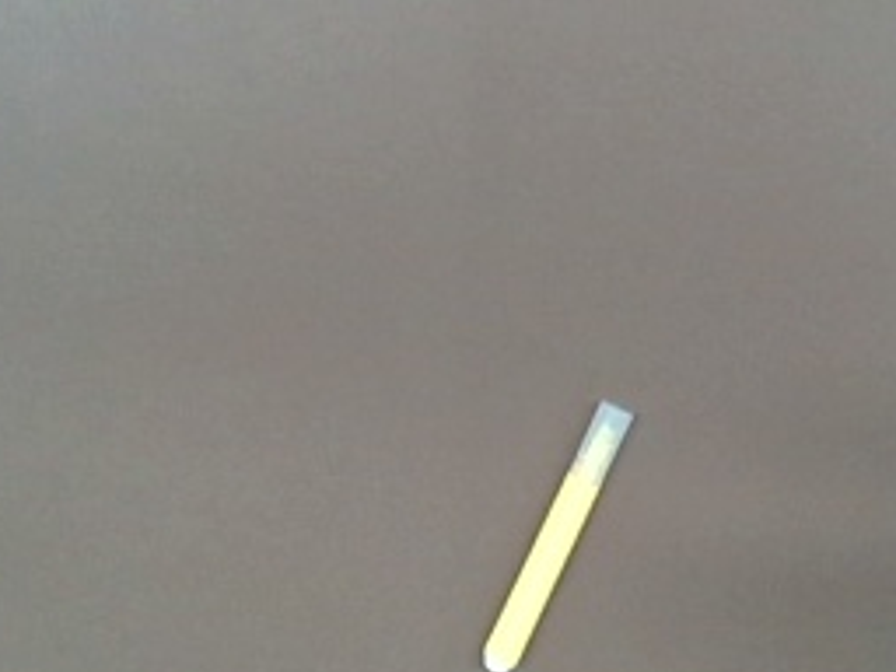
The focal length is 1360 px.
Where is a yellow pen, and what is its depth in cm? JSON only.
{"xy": [551, 540], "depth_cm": 59.6}
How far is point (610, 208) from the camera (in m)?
0.578
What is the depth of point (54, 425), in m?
0.595
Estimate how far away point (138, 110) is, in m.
0.577
